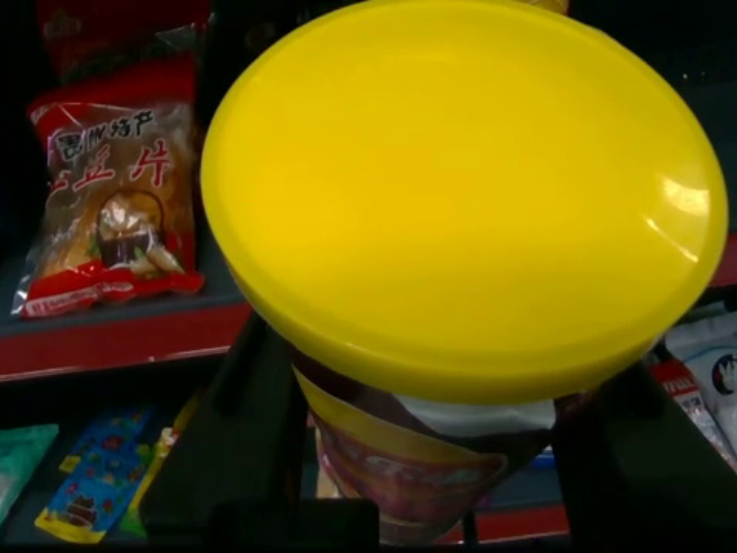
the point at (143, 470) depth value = 75 centimeters.
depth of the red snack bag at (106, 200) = 44 centimeters.
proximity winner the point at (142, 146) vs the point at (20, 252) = The point at (142, 146).
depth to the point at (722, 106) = 53 centimeters.
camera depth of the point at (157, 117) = 47 centimeters.
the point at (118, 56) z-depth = 54 centimeters.
